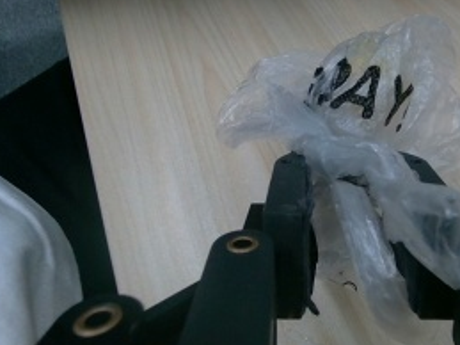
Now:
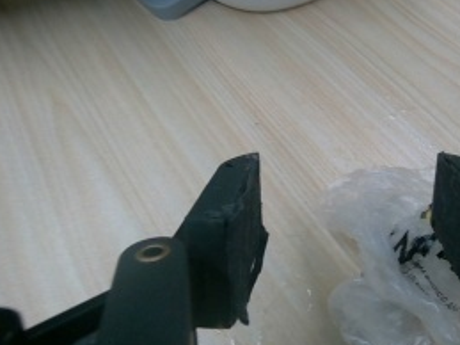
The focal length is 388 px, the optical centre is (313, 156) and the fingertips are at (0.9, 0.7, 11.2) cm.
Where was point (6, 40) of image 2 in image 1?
[164, 6]
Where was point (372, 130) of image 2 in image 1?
out of view
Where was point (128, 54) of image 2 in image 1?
[276, 26]
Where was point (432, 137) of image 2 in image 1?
out of view
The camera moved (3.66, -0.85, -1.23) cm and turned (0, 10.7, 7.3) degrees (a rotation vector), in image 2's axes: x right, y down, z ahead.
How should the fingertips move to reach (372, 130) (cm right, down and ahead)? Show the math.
Match in image 1: out of view, so can't triangulate
Depth by eye ≈ 20.0 cm
Right of the camera = (x − centre x) × depth ÷ focal length = (372 − 313) × 20.0 ÷ 388 = 3.0 cm
Down from the camera = (y − centre y) × depth ÷ focal length = (130 − 156) × 20.0 ÷ 388 = -1.3 cm
From the fingertips = (right, down, depth) − fingertips = (3.0, -1.3, 20.0) − (0.9, 0.7, 11.2) = (2.1, -2.0, 8.8) cm
If I closed now, would that point be between the fingertips? no
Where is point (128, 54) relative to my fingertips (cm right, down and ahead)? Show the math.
Match in image 1: (276, 26)
Lens distortion: small
Corrected for the turn = (276, 26) rotated by (0, -10.7, -7.3) degrees = (184, 31)
Parallax in x = 184 − 128 = 56 px
Pixels from centre = 184 − 313 = -129 px
Depth = (focal length × move right − pixels from centre × move ahead) ÷ parallax = (388 × 3.66 − (-129) × (-1.23)) ÷ 56 = (1420.08 − 158.67) ÷ 56 = 1261.41 ÷ 56 = 22.5 cm
Right of the camera = (x − centre x) × depth ÷ focal length = (128 − 313) × 22.5 ÷ 388 = -10.7 cm
Down from the camera = (y − centre y) × depth ÷ focal length = (54 − 156) × 22.5 ÷ 388 = -5.9 cm
From the fingertips = (right, down, depth) − fingertips = (-10.7, -5.9, 22.5) − (0.9, 0.7, 11.2) = (-11.6, -6.6, 11.3) cm
If I closed now, would that point be between the fingertips? no
